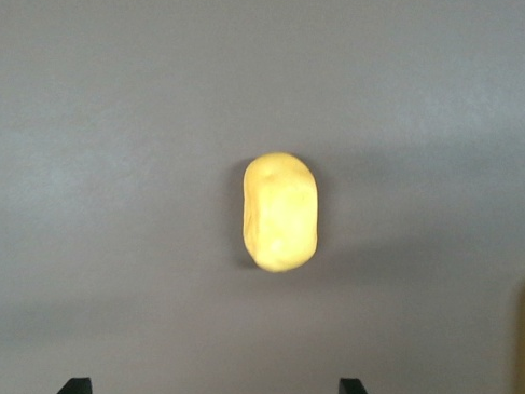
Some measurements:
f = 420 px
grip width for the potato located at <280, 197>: 5.7 cm.
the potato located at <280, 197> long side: 9.2 cm.
